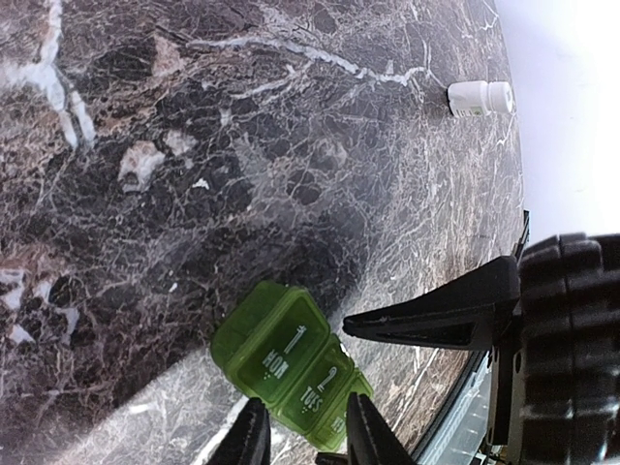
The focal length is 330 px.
The surface at (553, 390) is at a depth of 0.076m.
The range from the camera to the surface at (137, 356) is 0.095m.
A string stretched from the surface at (229, 107) to the surface at (137, 356) would measure 0.091m.
Between the surface at (348, 308) and the surface at (565, 137), the one that comes first in depth is the surface at (348, 308).
